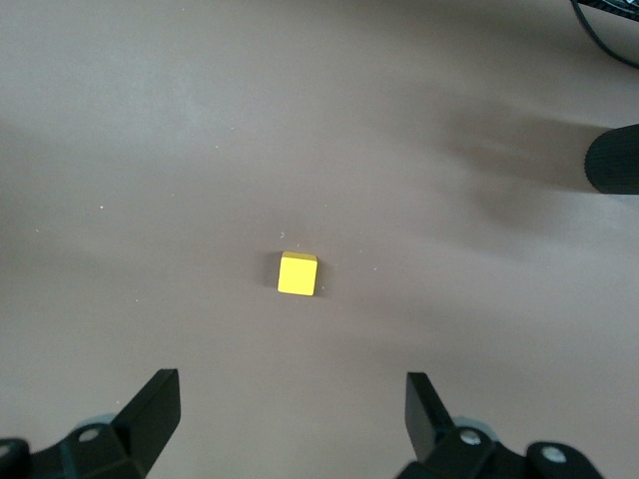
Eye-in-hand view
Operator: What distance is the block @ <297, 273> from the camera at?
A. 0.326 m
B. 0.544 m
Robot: B
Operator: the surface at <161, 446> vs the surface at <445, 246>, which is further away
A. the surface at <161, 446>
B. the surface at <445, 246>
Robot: B
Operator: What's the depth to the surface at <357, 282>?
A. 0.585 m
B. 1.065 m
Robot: A
